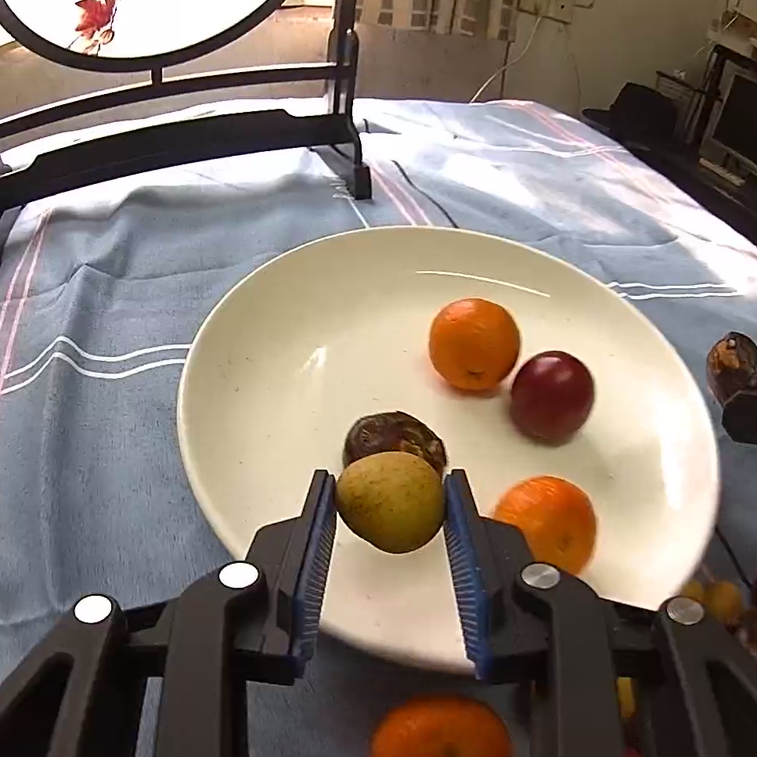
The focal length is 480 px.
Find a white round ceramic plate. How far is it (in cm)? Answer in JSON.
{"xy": [316, 342], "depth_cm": 25.4}
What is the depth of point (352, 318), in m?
0.270
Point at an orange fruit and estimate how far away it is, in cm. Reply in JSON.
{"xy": [438, 751], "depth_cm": 10.5}
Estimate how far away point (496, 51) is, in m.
1.042
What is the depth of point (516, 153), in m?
0.542
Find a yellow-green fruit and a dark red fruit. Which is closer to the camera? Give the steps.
Yellow-green fruit: at (391, 497), depth ≈ 10.9 cm
Dark red fruit: at (551, 391), depth ≈ 20.7 cm
Compare the depths: 10.9 < 20.7
Answer: yellow-green fruit
